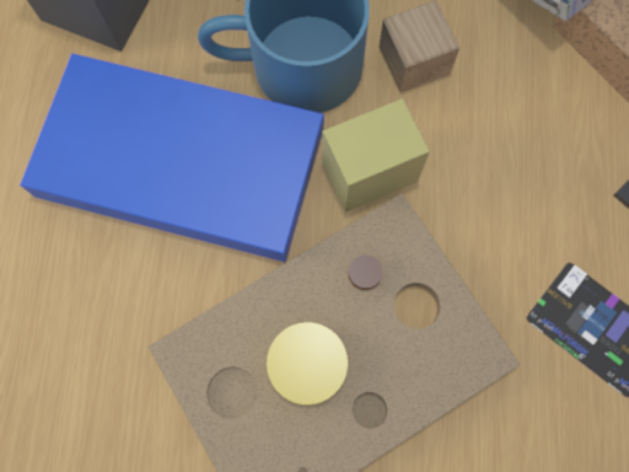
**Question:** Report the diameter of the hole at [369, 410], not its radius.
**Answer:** approximately 23 mm

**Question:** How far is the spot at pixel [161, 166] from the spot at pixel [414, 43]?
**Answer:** approximately 200 mm

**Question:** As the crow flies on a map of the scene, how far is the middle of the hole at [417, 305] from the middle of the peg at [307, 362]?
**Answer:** approximately 85 mm

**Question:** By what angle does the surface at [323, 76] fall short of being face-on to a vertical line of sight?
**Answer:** approximately 90 deg

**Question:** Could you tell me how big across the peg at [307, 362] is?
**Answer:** approximately 53 mm

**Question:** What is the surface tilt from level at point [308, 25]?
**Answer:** approximately 0 deg

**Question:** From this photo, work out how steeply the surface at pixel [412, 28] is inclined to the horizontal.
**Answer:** approximately 0 deg

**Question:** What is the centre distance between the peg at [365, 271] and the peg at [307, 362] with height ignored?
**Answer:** approximately 74 mm

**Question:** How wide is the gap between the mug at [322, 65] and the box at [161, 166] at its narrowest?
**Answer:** approximately 8 mm

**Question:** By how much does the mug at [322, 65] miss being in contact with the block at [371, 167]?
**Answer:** approximately 37 mm

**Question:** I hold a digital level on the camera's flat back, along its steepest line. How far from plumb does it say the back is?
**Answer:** approximately 75 deg

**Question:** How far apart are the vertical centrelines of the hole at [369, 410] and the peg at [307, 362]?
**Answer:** approximately 51 mm

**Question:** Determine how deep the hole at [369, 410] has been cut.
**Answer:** approximately 12 mm

